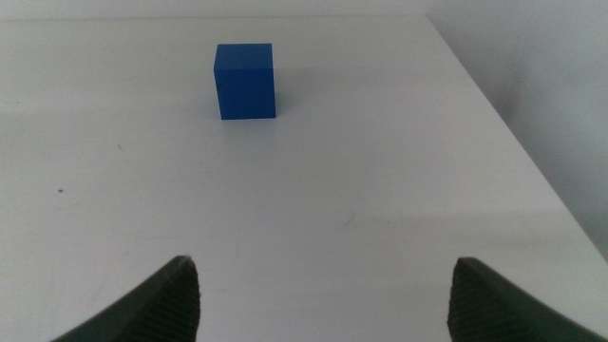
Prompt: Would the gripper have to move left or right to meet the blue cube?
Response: left

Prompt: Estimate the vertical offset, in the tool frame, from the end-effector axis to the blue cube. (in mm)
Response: up by 18 mm

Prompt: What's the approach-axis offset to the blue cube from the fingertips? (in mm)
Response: 274 mm

